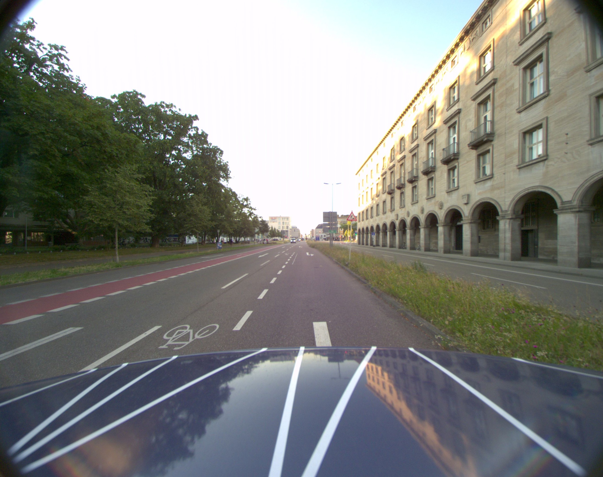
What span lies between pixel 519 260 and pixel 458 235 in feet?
35.1

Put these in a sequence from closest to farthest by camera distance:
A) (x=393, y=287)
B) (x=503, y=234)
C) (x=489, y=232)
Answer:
(x=393, y=287) < (x=503, y=234) < (x=489, y=232)

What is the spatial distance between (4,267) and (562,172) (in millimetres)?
32113

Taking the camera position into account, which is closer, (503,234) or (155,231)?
(503,234)

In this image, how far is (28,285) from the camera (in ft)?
27.5

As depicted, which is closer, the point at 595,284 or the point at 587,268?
the point at 595,284

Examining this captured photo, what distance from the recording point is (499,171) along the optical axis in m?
16.0

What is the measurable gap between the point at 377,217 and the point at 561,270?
32.5 m

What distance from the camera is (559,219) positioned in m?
12.2

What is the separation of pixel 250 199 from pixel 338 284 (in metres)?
57.7

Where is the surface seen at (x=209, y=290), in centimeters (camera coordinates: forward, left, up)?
(720, 318, -169)

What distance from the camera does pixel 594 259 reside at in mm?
13185

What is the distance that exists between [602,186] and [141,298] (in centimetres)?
2452

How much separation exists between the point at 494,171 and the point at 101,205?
91.1ft

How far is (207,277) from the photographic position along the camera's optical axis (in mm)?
9615

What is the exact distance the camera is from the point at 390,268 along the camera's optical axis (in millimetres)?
9484

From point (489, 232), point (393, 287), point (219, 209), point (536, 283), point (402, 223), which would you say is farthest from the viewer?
point (219, 209)

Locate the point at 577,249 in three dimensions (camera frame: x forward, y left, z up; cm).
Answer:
(1142, -1480, -47)

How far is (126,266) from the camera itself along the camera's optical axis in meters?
13.5

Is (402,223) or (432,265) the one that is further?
(402,223)

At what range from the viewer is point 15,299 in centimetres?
670

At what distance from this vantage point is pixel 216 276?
10061mm

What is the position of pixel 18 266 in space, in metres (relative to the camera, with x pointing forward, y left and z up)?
(12.32, 16.50, -1.48)
